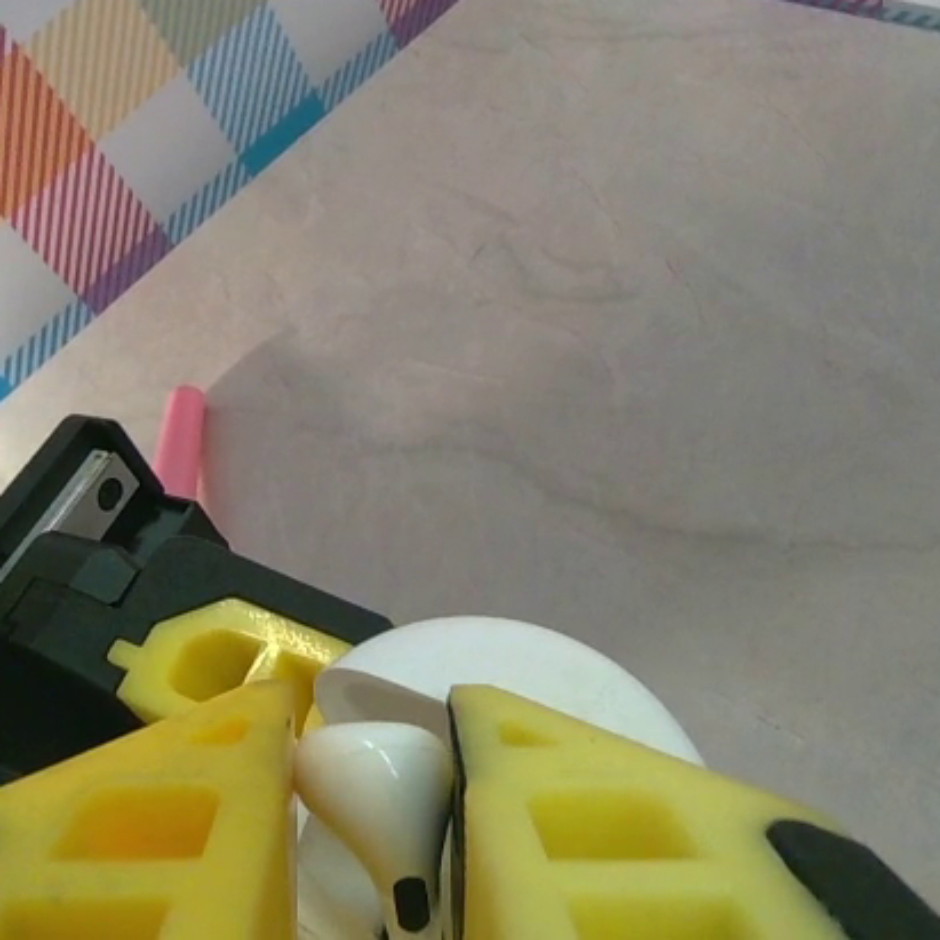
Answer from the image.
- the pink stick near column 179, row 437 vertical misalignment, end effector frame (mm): down: 182
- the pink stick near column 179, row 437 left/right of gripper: left
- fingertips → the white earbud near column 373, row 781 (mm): 15
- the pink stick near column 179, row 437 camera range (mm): 525
